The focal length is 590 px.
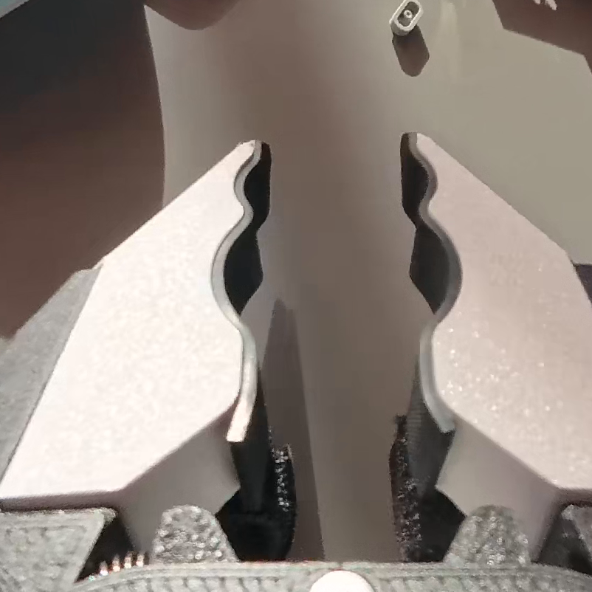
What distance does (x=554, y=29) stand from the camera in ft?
0.722

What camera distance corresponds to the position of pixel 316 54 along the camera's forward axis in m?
0.180

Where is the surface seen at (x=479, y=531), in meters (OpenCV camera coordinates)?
(0.019, 0.023, 0.062)

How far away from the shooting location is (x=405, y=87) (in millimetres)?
189

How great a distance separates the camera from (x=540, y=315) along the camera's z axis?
84mm

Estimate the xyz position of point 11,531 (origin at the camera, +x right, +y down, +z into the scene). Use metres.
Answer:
(-0.028, 0.023, 0.067)

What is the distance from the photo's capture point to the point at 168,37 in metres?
0.165

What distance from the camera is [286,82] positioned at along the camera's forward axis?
0.174 meters

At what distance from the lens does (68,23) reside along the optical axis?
6.15 inches

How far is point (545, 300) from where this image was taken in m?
0.086

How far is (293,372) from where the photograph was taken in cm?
15.6
